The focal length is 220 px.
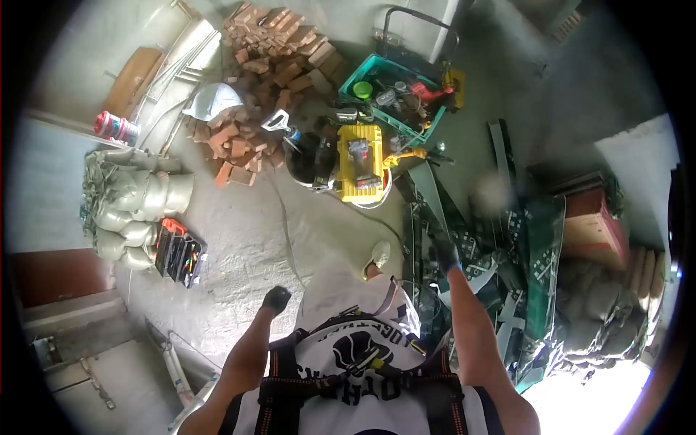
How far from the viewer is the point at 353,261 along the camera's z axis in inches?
56.70

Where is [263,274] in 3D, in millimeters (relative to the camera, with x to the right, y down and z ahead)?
(-602, 400, 1533)

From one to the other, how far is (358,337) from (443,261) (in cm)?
113.3

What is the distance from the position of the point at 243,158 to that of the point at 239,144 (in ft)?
0.364

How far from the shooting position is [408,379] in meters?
0.216

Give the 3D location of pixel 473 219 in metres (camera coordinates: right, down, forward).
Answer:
(0.859, -0.001, 1.303)

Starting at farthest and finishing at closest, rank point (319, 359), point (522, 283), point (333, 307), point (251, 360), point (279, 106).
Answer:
point (279, 106) → point (522, 283) → point (333, 307) → point (251, 360) → point (319, 359)

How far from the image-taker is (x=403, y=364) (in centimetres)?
25.8

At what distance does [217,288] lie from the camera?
1558 millimetres

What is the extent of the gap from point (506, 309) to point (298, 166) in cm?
155.6

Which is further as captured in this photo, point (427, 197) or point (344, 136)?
point (427, 197)

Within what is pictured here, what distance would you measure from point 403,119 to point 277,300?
1121 mm

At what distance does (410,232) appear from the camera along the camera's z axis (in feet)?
4.522

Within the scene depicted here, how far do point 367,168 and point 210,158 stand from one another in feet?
4.437

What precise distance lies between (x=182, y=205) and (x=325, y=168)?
1341mm

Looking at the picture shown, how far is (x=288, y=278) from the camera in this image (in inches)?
58.84

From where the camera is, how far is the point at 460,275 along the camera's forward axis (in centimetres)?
54.6

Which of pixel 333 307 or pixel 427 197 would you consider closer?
pixel 333 307

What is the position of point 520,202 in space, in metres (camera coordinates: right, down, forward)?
(1.097, -0.111, 1.066)

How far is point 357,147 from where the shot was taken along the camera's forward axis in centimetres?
93.3

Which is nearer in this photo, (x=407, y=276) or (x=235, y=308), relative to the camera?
(x=407, y=276)

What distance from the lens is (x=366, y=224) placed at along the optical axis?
1448mm

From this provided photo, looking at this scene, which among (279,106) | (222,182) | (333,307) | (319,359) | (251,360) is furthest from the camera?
(222,182)
